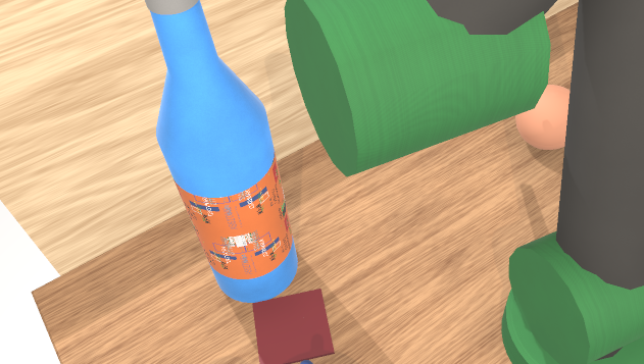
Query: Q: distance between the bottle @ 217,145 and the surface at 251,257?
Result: Best guess: 13 centimetres.
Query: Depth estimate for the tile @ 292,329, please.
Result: Looks like 52 centimetres.
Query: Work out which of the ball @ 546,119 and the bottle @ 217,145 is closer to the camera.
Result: The bottle.
